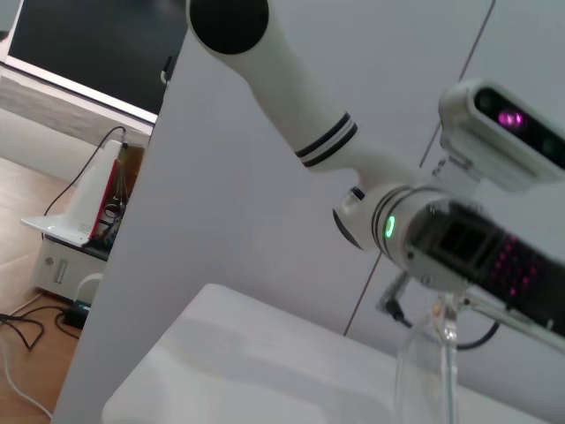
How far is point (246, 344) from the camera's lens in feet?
2.01

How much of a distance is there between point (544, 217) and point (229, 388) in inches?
19.06

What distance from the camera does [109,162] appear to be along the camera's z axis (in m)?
1.86

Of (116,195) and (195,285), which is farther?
(116,195)

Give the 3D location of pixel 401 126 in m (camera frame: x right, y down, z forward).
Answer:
(0.151, -0.117, 0.720)

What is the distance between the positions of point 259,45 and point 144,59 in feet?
12.81

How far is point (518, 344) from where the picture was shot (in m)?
0.76

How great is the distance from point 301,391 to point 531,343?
389 mm

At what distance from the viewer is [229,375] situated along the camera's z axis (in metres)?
0.53

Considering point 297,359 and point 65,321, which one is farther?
point 65,321

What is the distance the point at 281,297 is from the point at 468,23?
0.45m

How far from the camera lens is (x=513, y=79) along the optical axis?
2.281 ft

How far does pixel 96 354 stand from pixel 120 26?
3.64 meters

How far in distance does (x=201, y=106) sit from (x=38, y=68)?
12.700 feet

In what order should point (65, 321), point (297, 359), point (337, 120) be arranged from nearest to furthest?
point (337, 120) < point (297, 359) < point (65, 321)

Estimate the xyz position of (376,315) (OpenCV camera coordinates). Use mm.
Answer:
(127, 147, 770)

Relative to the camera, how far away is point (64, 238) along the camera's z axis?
182.2 cm

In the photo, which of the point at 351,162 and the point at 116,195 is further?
the point at 116,195

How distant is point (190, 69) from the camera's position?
74.1 cm

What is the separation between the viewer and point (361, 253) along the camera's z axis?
75.7 cm

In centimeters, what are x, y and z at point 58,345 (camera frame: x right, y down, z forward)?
(-73.9, 42.5, 173.6)

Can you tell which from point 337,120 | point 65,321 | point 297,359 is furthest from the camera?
point 65,321

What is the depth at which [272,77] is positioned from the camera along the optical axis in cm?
41.0
